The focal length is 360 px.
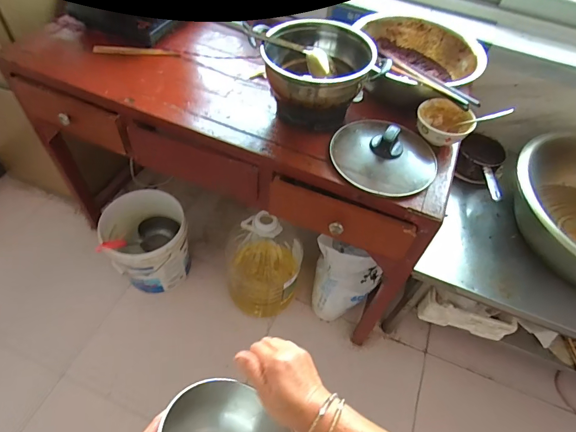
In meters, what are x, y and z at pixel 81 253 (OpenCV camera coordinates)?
(-0.956, 0.175, 1.678)

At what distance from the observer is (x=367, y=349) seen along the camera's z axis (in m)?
1.449

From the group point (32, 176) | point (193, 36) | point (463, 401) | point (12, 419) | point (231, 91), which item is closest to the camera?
point (231, 91)

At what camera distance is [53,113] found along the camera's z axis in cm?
99.9

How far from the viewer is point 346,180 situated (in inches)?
31.32

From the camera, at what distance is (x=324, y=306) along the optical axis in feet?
4.600

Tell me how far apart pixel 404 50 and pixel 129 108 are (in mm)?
778

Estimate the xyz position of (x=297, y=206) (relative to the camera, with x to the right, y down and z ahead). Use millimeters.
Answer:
(24, -24, 881)

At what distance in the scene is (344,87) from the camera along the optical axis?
30.16 inches

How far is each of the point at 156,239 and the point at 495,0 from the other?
4.541 feet

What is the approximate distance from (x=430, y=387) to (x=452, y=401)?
0.293ft

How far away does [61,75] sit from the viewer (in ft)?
3.057

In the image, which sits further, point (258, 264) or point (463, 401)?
point (463, 401)

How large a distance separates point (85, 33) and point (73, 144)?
0.559 m

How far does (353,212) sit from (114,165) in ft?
4.043

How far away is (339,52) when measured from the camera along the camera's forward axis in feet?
2.694

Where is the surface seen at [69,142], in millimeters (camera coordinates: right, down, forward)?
(-891, -300, 1478)

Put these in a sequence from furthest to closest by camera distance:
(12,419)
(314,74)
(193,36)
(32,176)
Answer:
(32,176) → (12,419) → (193,36) → (314,74)

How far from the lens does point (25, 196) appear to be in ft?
5.186

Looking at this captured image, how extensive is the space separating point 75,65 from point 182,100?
33.8 cm

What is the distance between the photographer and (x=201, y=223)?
1766 millimetres

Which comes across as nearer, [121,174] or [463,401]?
[463,401]
